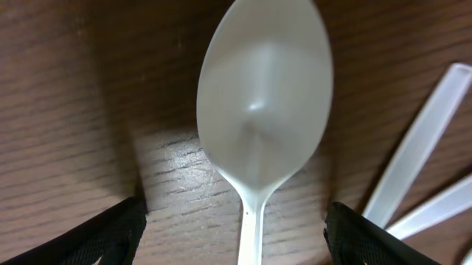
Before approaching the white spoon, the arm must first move 0.009 metres to the right and 0.041 metres up.
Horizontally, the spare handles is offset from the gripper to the right.
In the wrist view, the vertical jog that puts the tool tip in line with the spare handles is 0.030 metres up.
